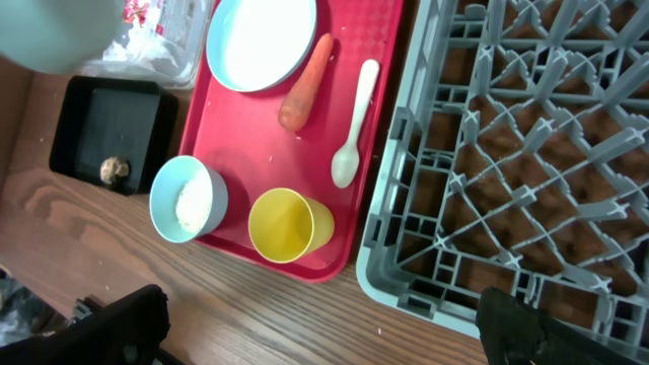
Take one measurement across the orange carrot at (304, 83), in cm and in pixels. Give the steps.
Physical span ~ 13.0 cm
Edges: (288, 129), (323, 34)
Apparent span = sqrt((323 - 288)**2 + (129 - 34)**2) = 101 px
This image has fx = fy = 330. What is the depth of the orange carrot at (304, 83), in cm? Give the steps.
Distance = focal length * physical span / apparent span = 330 * 13.0 / 101 = 42.5 cm
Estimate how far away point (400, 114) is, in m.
0.288
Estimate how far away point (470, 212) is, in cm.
33.3
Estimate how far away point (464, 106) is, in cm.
33.6
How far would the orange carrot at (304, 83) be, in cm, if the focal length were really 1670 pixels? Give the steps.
Distance = focal length * physical span / apparent span = 1670 * 13.0 / 101 = 215.0 cm
